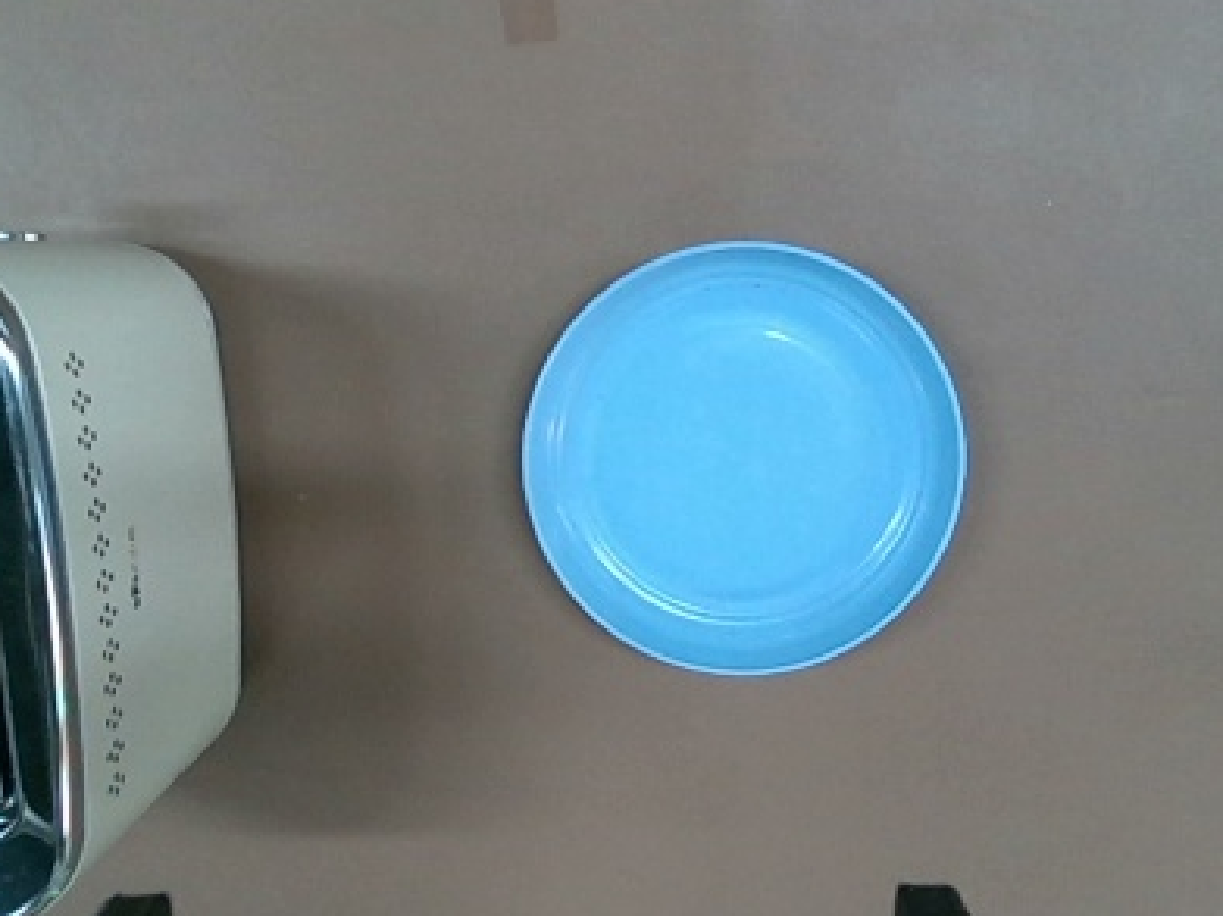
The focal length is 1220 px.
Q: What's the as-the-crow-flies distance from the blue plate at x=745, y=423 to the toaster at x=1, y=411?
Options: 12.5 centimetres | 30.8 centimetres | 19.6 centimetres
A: 30.8 centimetres
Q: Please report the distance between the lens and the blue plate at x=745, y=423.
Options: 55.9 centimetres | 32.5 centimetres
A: 55.9 centimetres
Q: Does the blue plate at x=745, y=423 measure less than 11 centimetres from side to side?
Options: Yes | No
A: No
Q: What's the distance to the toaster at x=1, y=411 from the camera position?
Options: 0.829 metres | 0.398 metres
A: 0.398 metres
